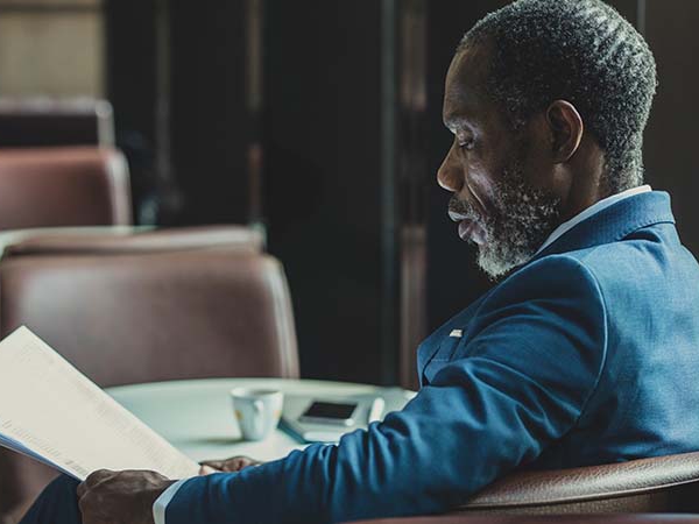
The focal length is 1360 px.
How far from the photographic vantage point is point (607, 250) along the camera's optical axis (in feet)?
4.35

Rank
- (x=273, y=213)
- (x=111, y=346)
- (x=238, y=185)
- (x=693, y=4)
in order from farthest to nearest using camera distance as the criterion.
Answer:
(x=238, y=185), (x=273, y=213), (x=111, y=346), (x=693, y=4)

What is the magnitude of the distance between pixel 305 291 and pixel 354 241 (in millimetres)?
281

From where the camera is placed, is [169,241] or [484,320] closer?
[484,320]

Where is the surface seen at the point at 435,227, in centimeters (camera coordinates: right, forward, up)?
(17, 266, 7)

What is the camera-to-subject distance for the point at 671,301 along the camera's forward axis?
1.36 metres

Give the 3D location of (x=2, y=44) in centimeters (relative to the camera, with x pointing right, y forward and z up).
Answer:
(-273, 1068, 171)

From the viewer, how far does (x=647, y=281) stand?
1330 millimetres

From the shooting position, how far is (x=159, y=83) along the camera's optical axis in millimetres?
7220

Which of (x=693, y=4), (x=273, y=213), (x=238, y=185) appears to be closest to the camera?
(x=693, y=4)

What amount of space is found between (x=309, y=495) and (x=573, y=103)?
1.54ft

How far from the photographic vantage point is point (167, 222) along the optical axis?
6539mm

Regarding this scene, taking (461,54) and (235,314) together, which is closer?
(461,54)

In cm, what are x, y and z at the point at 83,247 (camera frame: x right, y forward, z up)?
(-56, 288, 3)

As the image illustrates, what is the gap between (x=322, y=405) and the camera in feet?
6.56

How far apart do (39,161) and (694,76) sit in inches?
116

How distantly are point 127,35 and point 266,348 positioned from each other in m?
5.23

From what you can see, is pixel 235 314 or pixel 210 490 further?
pixel 235 314

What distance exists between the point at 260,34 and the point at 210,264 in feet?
6.09

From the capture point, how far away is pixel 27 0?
10.6 metres

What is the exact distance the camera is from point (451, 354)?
1.41m

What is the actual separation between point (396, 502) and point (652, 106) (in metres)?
0.52

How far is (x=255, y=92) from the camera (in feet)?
17.6
